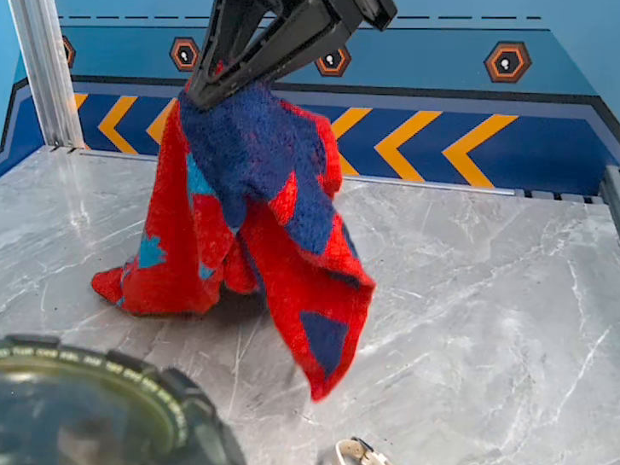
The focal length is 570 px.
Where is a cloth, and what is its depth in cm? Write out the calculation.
Pixel: (241, 230)
Endpoints: (156, 179), (373, 280)
Span in pixels = √((373 − 156)² + (280 − 179)²) = 239 px
Actual span ≈ 15.8 cm
Depth = focal length × actual span ÷ span in pixels = 570 × 15.8 ÷ 239 = 37.7 cm
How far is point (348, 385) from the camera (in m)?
0.422
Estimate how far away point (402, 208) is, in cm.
61.8
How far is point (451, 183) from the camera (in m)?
0.734
